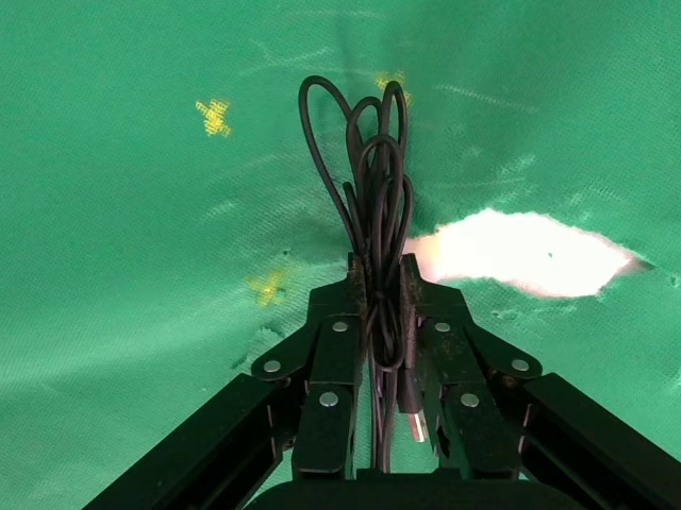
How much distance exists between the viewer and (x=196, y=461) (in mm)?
75

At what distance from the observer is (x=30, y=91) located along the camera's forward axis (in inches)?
7.41

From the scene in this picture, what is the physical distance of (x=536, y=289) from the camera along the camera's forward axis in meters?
0.176

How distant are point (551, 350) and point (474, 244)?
0.051 m

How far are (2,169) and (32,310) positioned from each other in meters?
0.059

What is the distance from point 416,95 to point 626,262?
102 mm

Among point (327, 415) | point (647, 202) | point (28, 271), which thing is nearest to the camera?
point (327, 415)

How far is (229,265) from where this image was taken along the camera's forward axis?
0.186 metres

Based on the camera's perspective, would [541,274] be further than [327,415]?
Yes

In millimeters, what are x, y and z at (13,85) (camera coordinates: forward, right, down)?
(189, -131, -68)

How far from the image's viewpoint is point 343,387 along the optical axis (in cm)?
9.2

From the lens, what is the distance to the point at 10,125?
0.190m

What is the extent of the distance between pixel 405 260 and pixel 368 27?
0.091 m

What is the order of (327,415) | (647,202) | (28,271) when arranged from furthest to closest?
(28,271) → (647,202) → (327,415)

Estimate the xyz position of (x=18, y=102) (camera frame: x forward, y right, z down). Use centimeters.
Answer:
(18.9, -13.0, -6.2)

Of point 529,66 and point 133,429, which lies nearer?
point 529,66

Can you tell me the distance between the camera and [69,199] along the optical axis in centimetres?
19.0

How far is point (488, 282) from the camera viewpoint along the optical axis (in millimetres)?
178

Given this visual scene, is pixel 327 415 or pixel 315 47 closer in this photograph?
pixel 327 415

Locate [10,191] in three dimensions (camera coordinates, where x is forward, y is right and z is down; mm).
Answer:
(192, -135, -26)

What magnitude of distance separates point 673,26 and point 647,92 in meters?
0.025

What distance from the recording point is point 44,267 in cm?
19.3

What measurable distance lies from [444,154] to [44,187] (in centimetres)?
16.1
